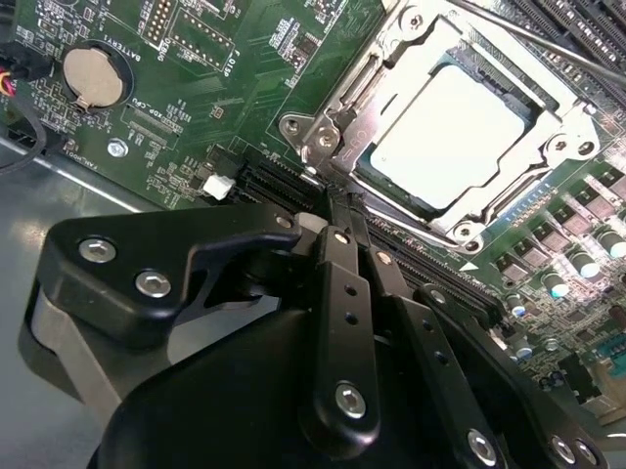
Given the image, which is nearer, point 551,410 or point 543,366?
point 551,410

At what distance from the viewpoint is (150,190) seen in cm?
16.2

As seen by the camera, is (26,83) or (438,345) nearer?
(438,345)

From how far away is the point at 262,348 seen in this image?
74mm

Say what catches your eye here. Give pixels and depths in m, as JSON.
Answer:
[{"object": "cpu cover", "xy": [344, 106], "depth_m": 0.133}, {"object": "thin metal lever rod", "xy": [534, 41], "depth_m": 0.122}, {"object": "bolt", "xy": [292, 125], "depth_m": 0.144}, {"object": "coin battery", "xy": [89, 79], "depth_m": 0.132}]

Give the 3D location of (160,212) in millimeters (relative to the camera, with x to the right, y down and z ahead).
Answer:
(-34, -5, 89)

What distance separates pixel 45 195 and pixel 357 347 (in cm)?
13.1

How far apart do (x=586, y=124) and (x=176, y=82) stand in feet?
0.480

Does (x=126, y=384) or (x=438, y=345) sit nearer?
(x=126, y=384)

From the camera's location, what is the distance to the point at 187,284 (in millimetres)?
74

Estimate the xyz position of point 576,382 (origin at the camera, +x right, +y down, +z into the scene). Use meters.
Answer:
(0.139, 0.078, 0.200)

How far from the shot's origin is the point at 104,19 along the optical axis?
0.126 meters

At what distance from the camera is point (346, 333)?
0.077m

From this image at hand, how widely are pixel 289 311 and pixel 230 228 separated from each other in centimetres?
2.6

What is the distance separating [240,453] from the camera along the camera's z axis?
5.4cm

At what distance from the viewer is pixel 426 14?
0.117 metres

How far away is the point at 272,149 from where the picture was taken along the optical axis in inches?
5.88

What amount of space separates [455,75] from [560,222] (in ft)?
0.260
